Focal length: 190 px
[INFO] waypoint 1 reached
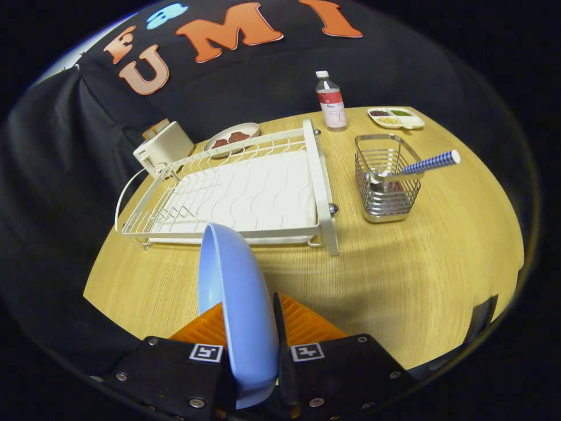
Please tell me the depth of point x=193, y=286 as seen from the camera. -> Roughly 24.8 cm.
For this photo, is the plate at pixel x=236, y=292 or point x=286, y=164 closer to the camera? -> The plate at pixel x=236, y=292, by the look of it.
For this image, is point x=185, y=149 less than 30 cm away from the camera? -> No
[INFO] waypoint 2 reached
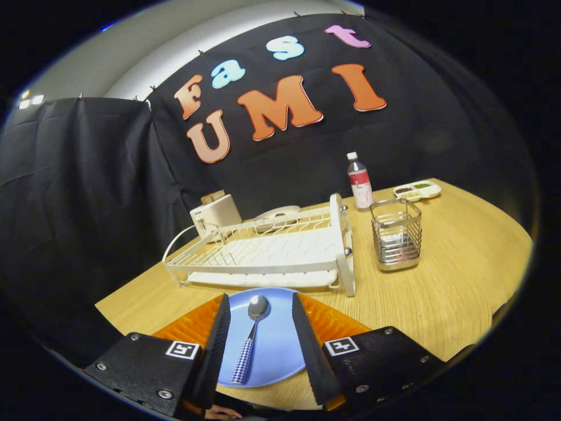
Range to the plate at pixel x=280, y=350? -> The camera is 15.5 cm from the plate at pixel x=280, y=350.
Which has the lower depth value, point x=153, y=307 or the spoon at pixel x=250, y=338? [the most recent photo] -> The spoon at pixel x=250, y=338 is nearer.
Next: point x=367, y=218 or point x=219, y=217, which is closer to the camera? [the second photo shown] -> Closer: point x=367, y=218
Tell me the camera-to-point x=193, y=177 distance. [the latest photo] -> It's about 104.2 cm away.
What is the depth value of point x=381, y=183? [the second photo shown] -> Roughly 72.4 cm from the viewpoint.
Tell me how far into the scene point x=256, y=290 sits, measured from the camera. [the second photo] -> Roughly 25.6 cm from the viewpoint.
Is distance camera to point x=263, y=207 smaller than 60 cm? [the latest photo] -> No
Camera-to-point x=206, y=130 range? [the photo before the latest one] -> 74.6 cm or so.
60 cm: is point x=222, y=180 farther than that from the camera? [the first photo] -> No
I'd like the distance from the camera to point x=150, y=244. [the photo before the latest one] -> Its depth is about 34.4 cm.
